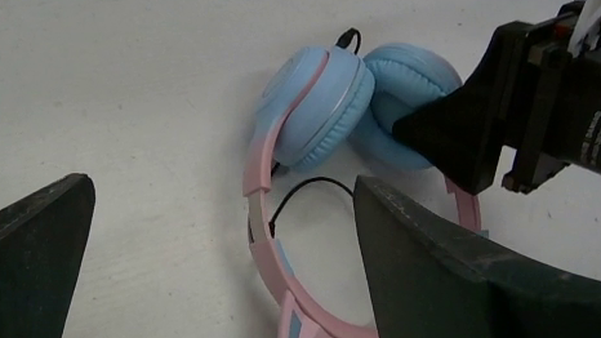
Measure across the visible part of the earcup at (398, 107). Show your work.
True span ≈ 8.5 cm
Endpoints: (379, 160), (421, 47)
Apparent span = √((421 - 379)² + (160 - 47)²) = 121 px
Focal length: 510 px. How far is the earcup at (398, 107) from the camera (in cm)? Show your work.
Depth = focal length · true span / apparent span = 510 · 8.5 / 121 = 35.8 cm
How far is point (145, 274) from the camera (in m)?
0.308
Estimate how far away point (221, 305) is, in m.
0.313
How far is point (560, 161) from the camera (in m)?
0.289
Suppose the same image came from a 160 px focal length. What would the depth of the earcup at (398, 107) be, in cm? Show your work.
Depth = focal length · true span / apparent span = 160 · 8.5 / 121 = 11.2 cm
